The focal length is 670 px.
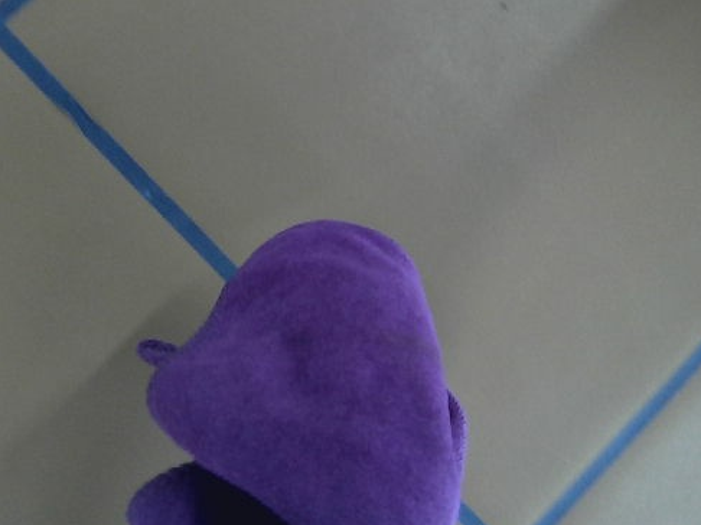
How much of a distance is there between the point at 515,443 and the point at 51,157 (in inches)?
11.48

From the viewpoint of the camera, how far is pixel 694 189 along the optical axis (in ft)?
1.281

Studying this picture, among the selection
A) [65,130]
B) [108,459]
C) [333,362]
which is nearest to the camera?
[333,362]

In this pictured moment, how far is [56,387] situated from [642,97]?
0.350m

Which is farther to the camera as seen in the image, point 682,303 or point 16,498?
point 682,303

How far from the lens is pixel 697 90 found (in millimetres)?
384

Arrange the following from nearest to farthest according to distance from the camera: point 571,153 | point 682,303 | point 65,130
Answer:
point 65,130 → point 571,153 → point 682,303

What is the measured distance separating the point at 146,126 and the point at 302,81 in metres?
0.081

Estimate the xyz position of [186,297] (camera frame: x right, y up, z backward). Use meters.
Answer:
(-0.083, -0.018, -0.335)

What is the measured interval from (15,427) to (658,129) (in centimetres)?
37.9

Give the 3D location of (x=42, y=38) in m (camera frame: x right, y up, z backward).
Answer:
(-0.145, 0.106, -0.306)

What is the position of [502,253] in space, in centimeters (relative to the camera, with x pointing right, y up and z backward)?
(8.3, 0.5, -37.0)

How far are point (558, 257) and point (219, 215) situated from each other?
7.42 inches

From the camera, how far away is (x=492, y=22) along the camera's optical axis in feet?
1.162

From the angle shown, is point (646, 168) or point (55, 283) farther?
point (646, 168)

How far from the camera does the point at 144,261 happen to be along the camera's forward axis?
32.9 cm

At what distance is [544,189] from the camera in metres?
0.370

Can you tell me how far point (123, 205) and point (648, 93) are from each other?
0.292 metres

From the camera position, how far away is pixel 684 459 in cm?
41.0

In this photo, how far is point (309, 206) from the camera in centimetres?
34.4

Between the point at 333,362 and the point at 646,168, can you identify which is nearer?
the point at 333,362

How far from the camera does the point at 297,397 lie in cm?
19.4

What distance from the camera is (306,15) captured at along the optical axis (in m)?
0.333
